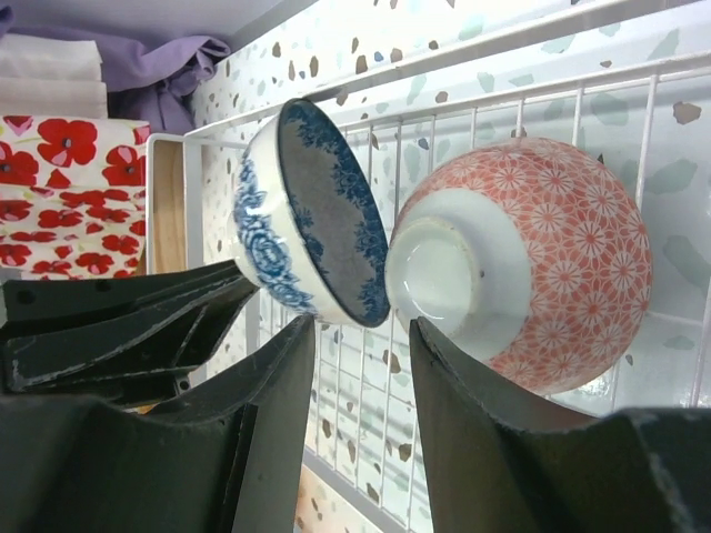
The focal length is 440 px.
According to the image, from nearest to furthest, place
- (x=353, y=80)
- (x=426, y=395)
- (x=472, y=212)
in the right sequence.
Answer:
(x=426, y=395), (x=472, y=212), (x=353, y=80)

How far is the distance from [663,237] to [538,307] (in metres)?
0.110

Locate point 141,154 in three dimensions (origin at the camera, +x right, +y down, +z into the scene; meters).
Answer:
(-0.272, -0.145, 0.530)

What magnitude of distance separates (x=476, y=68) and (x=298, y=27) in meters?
0.225

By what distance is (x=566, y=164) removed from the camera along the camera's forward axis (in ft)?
0.456

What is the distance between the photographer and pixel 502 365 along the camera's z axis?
0.143 metres

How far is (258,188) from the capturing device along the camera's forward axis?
174 mm

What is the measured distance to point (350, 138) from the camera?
0.365 meters

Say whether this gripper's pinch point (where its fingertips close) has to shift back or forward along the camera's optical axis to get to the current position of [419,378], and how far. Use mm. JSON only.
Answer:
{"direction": "back", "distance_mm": 18}

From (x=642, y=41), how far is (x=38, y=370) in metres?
0.309

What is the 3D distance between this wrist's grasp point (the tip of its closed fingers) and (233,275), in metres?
0.110

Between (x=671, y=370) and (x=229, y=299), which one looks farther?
(x=229, y=299)

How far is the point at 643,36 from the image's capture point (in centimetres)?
19.5

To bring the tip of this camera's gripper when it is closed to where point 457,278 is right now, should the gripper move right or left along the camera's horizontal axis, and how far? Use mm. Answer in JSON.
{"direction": "right", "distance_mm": 30}

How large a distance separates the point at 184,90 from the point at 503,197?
24.59 inches

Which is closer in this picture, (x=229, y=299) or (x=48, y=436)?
(x=48, y=436)

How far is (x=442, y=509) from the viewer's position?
0.301 feet

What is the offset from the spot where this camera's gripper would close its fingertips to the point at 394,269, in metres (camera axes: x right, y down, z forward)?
(0.012, -0.019, 0.008)

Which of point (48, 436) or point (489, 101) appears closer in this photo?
point (48, 436)

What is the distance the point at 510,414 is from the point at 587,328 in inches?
2.98

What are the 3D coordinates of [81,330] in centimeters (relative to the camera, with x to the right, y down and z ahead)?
(-13.5, 2.7, 20.7)

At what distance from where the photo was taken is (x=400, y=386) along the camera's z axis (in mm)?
341

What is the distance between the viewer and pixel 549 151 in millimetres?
145

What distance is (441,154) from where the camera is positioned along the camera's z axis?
29.2cm

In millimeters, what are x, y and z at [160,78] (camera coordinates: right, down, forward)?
(-276, -265, 586)

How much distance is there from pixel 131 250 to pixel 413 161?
2.108ft

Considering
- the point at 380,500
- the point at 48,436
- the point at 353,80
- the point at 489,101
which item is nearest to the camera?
the point at 48,436
